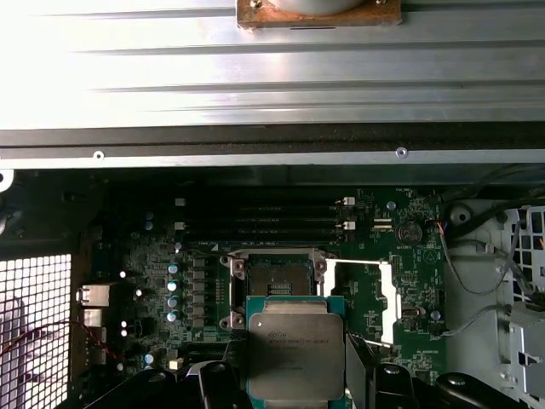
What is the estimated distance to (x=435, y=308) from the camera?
28.9cm

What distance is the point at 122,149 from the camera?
0.508 feet

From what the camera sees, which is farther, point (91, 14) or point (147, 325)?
point (91, 14)

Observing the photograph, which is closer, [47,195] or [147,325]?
[47,195]

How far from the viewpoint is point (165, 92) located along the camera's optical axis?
32.6 cm

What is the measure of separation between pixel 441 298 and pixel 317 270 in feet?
0.36

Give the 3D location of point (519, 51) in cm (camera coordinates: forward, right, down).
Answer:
(31.8, 23.5, -15.0)

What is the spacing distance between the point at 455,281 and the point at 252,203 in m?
0.20

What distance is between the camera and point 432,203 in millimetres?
296

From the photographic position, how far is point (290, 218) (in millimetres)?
296

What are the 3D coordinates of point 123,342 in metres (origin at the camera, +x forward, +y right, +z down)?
(0.291, -0.130, 0.117)

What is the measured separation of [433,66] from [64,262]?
0.37 meters

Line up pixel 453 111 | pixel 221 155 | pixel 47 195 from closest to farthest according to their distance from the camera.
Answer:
pixel 221 155, pixel 47 195, pixel 453 111

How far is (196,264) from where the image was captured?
0.29m

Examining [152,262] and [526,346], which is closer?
[526,346]

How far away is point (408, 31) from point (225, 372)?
0.34 metres

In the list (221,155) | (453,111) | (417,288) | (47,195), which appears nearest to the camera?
(221,155)

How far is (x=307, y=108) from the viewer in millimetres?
320

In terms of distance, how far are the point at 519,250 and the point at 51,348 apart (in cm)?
38.2

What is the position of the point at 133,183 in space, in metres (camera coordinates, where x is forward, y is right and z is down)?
(0.283, -0.118, -0.021)

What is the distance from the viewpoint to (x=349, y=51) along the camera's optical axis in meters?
0.32

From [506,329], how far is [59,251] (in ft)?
1.25

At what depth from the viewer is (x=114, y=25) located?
0.33 m
